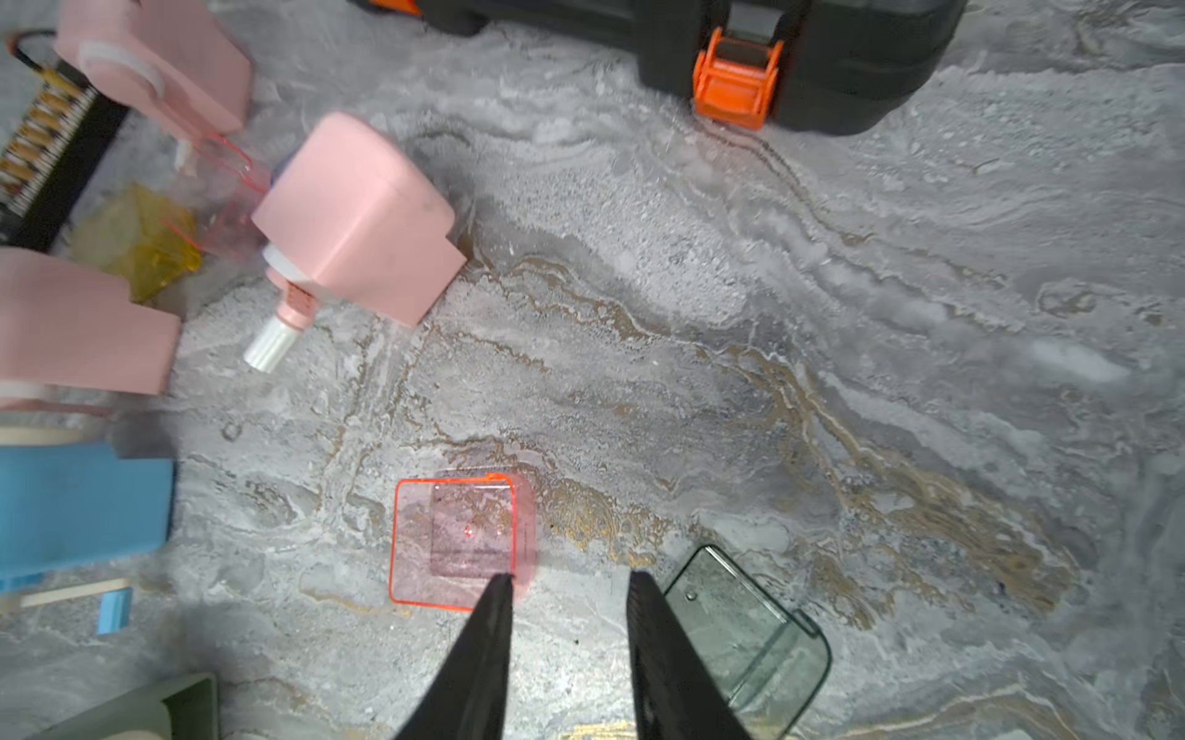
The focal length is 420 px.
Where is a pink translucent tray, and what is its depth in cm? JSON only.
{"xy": [458, 544], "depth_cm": 21.4}
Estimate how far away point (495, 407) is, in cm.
22.5
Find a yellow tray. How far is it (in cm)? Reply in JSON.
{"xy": [142, 240], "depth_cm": 25.6}
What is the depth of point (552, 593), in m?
0.201
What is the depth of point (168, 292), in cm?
28.7
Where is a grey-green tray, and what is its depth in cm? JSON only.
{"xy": [744, 634], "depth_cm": 18.2}
